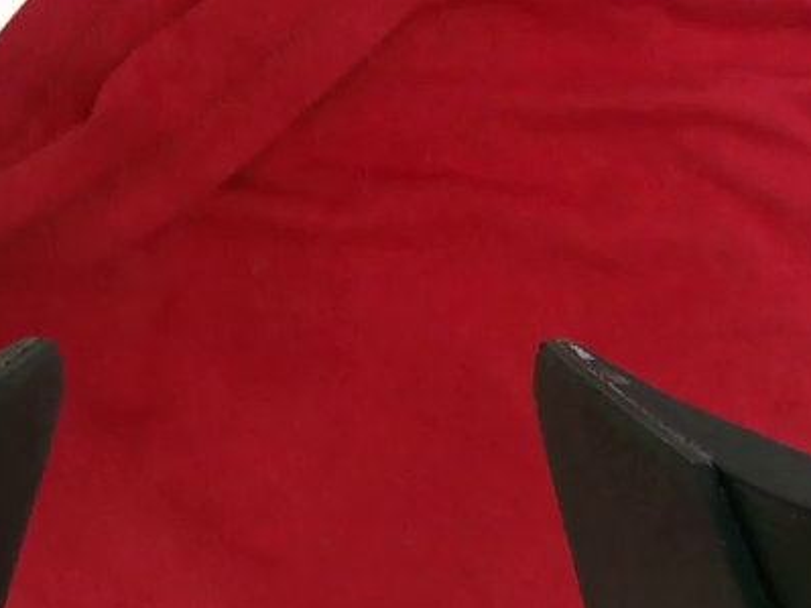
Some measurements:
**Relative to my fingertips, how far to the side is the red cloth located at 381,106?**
2.6 centimeters to the right.

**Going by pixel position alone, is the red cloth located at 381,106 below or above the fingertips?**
Above.

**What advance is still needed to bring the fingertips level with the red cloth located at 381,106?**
About 13.3 centimeters.

